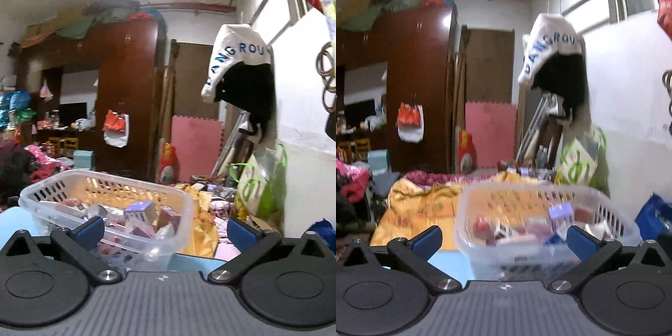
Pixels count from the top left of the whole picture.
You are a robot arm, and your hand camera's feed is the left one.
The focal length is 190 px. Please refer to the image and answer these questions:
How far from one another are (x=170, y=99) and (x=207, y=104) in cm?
55.7

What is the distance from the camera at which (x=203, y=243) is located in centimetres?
78.9

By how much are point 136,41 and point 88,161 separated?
1.766m

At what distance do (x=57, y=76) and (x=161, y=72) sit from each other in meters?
1.936

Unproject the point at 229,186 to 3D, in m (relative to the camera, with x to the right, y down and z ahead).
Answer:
(0.505, 0.152, 1.522)

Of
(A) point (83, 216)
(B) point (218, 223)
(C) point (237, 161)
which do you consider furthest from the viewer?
(C) point (237, 161)

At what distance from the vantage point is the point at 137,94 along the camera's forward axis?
7.644 feet

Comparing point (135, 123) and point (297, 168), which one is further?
point (135, 123)

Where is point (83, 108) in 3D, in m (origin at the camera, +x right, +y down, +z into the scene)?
(-1.353, -0.952, 2.763)

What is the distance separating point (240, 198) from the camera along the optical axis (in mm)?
1092

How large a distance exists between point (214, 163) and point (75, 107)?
238.5 centimetres

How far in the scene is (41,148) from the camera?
2.377 m

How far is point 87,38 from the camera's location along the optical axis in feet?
7.205

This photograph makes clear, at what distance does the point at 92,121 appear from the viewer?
2.627m

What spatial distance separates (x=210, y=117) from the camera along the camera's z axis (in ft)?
9.155

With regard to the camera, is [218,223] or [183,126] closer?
[218,223]

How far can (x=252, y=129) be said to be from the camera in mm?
1198
